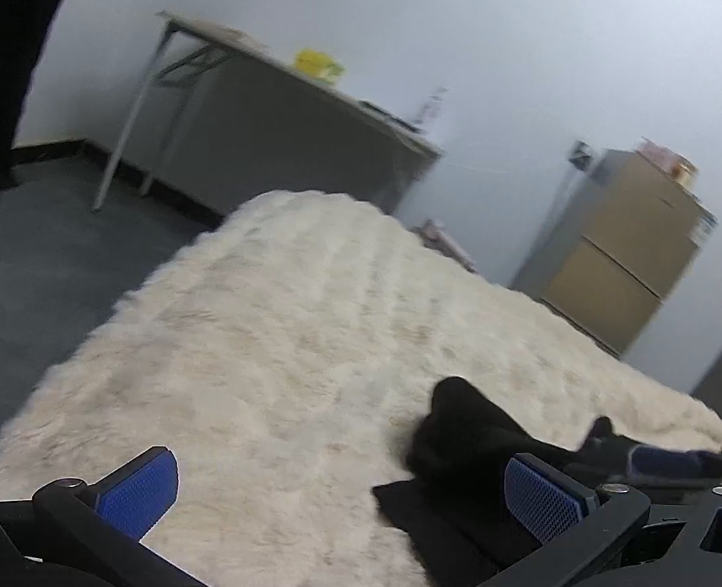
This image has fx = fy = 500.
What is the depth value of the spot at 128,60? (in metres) Around 1.79 meters.
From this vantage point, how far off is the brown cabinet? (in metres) Around 1.42 meters.
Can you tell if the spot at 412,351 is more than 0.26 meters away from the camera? Yes.
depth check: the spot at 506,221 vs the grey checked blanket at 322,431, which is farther I'd need a view that shows the grey checked blanket, and this one doesn't.
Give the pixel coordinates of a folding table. 283,65
